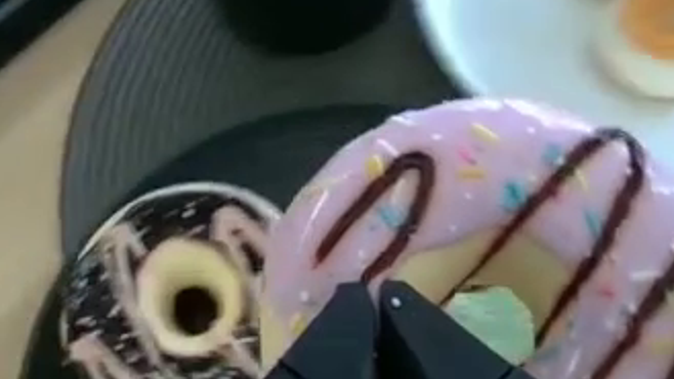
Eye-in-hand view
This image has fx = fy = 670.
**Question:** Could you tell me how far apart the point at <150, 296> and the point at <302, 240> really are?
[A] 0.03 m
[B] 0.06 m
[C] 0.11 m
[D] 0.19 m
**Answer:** [C]

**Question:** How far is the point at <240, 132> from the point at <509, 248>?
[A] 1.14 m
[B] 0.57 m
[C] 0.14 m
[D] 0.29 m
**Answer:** [C]

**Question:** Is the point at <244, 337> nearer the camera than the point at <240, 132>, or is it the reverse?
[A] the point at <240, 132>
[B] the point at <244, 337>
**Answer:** [B]

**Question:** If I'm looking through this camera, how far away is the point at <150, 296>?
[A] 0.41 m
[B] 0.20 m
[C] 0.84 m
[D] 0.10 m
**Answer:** [B]

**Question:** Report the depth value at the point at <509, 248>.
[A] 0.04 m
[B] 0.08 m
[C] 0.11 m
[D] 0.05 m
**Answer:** [C]

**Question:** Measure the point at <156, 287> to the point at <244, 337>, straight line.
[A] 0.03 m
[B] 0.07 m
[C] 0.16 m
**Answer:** [A]

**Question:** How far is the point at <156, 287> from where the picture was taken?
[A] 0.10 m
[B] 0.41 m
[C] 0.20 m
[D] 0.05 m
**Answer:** [C]

